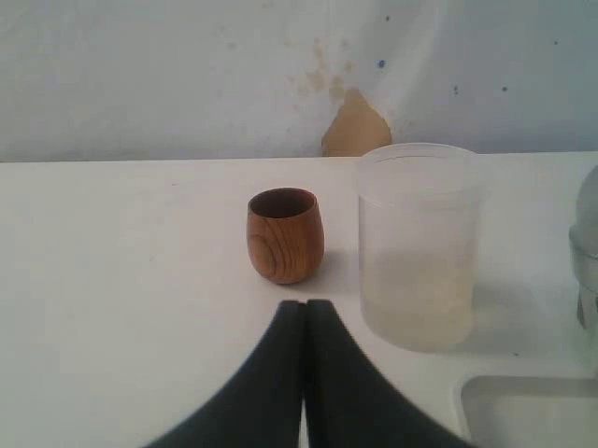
Confirm or deny: the wooden cup at [285, 236] is wider than 5.5cm.
Yes
Tell me: the wooden cup at [285, 236] or the frosted plastic cup at [420, 245], which is nearer the camera?
The frosted plastic cup
need distance the wooden cup at [285, 236] to the frosted plastic cup at [420, 245]
13cm
